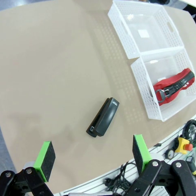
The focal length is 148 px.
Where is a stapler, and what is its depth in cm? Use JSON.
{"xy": [103, 117], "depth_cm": 37.7}
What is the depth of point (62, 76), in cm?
41.2
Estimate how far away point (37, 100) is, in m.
0.386
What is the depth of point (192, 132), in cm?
68.3
